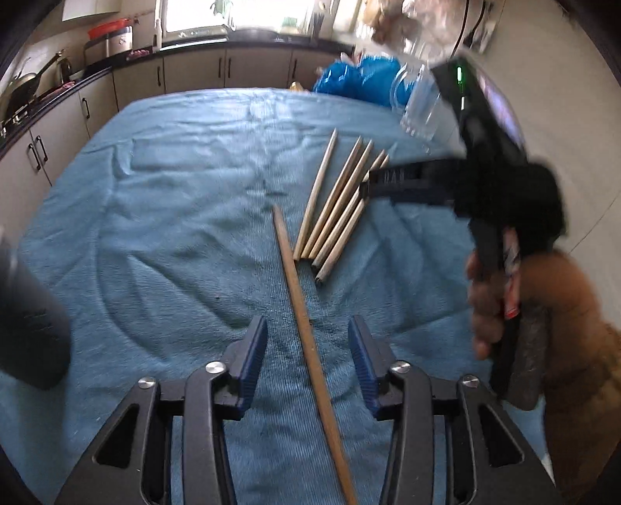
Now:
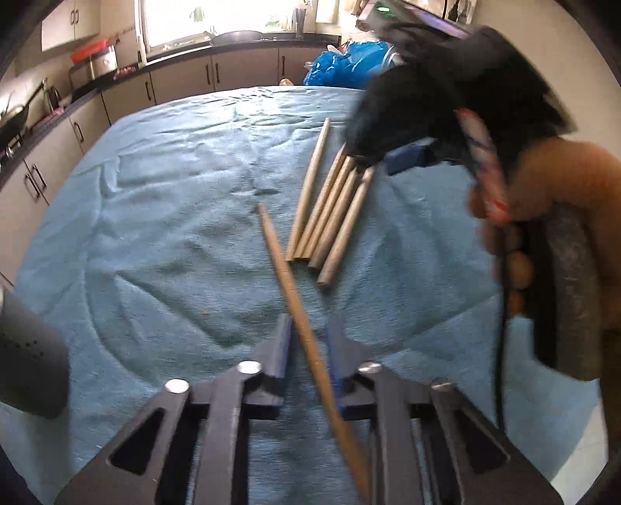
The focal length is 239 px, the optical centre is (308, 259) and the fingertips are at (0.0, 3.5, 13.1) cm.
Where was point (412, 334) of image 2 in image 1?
[397, 331]
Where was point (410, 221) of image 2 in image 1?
[403, 234]
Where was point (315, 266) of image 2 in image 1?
[317, 265]
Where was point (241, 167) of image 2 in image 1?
[254, 167]
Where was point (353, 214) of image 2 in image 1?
[352, 223]
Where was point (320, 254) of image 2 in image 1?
[323, 255]
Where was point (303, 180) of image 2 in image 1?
[311, 187]
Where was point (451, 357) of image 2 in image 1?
[429, 355]
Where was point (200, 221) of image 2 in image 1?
[214, 213]
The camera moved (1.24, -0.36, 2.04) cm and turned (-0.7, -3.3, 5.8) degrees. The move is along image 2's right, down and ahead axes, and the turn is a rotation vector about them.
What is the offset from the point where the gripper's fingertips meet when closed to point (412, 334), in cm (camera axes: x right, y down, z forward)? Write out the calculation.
Same point in image 1: (397, 331)
Lens distortion: large, but it has little effect on this depth
With the camera's turn undone = (397, 331) rotated by (0.7, 3.3, -5.8) degrees = (420, 319)
Disparity in y = 319 - 334 = -15 px
Pixels from centre = 319 - 259 = 60 px
Depth = (focal length · move down - pixels from centre · move ahead) / disparity = (239 · (-0.36) - 60 · 2.04) / (-15) = (-86.04 - 122.4) / (-15) = -208.44 / (-15) = 13.9 cm
Right of the camera ≈ 6.7 cm
Down from the camera ≈ 4.8 cm
Offset = (right, down, depth) - fingertips = (6.7, 4.8, 13.9) - (0.0, 3.5, 13.1) = (6.7, 1.3, 0.8) cm
Is that point where the fingertips would close? no
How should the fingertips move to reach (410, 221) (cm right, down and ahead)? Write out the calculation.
Same point in image 1: (403, 234)
Lens distortion: small
With the camera's turn undone = (403, 234) rotated by (0.7, 3.3, -5.8) degrees = (416, 220)
Disparity in x = 416 - 410 = 6 px, too small to triangulate
Estimated depth ≈ 18.7 cm
Right of the camera ≈ 8.6 cm
Down from the camera ≈ -3.2 cm
Offset = (right, down, depth) - fingertips = (8.6, -3.2, 18.7) - (0.0, 3.5, 13.1) = (8.6, -6.7, 5.6) cm
Is that point where the fingertips would close? no
